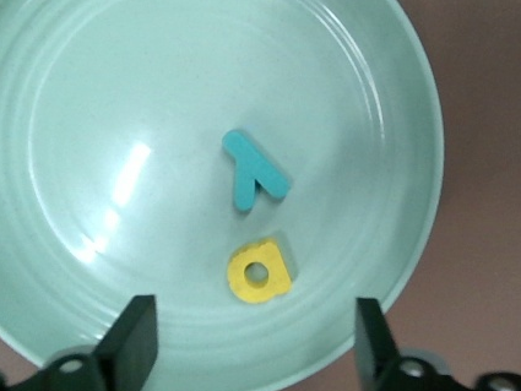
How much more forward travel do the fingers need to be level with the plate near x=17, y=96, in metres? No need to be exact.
Looks like 0.03 m.
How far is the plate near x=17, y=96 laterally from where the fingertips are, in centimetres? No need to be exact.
Something like 10 cm left.
